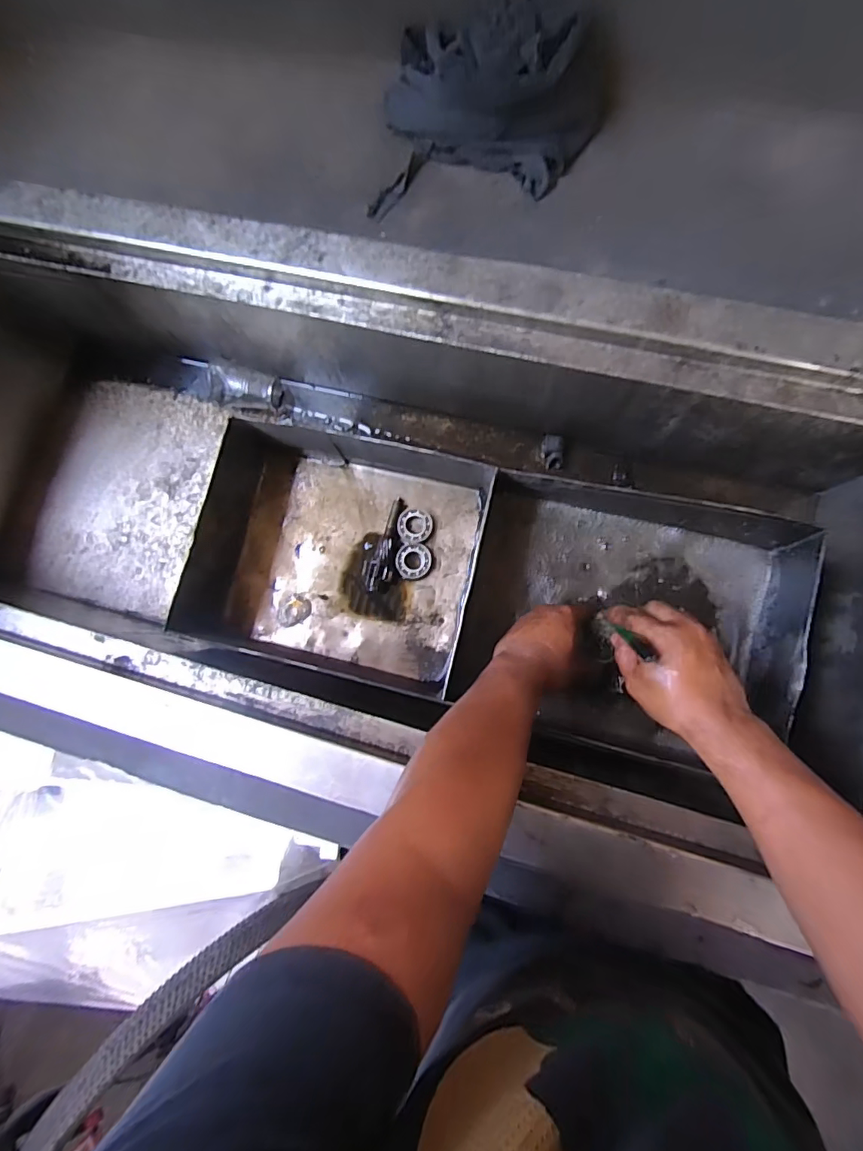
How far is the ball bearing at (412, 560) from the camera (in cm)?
67.0
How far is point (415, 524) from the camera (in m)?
0.673
